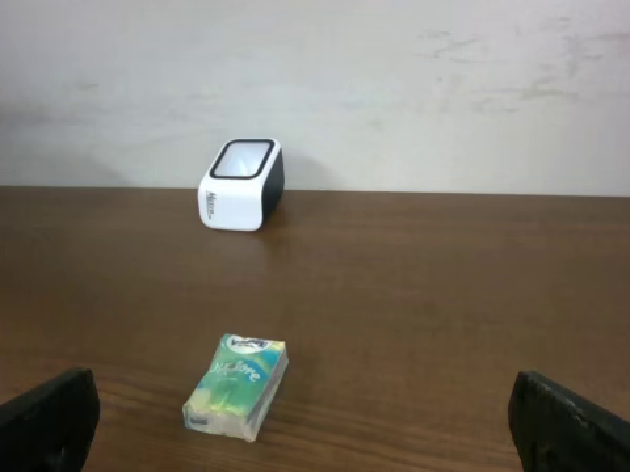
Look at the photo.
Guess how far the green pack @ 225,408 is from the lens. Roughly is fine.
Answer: ~28cm
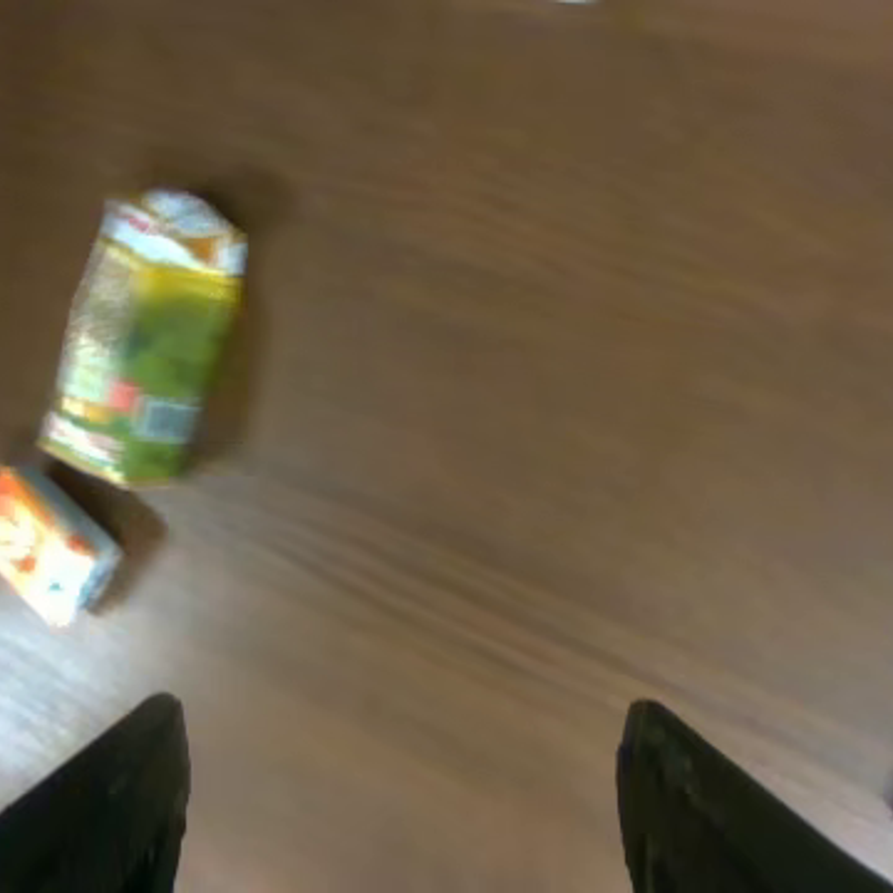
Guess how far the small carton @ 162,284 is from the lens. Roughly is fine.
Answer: ~38cm
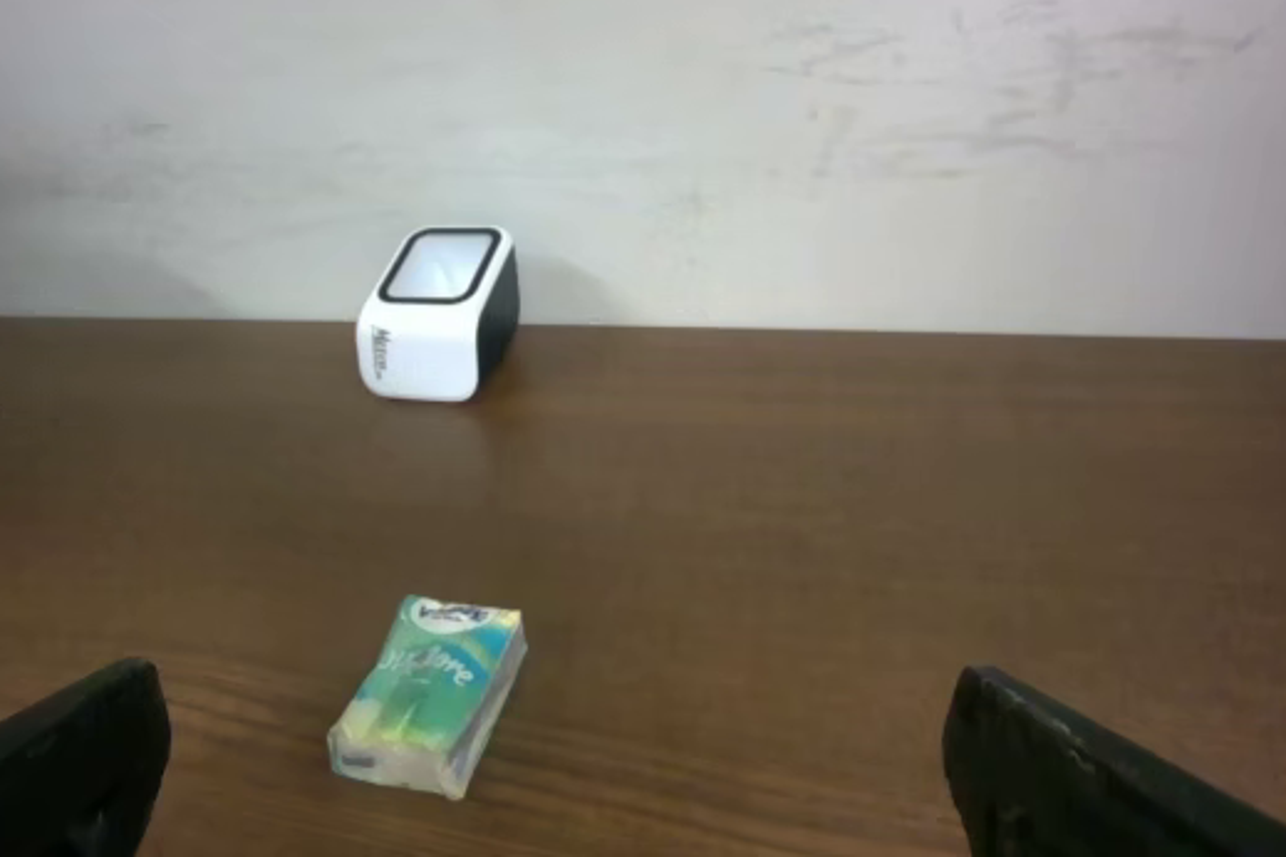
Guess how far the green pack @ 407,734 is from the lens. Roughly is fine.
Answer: ~28cm
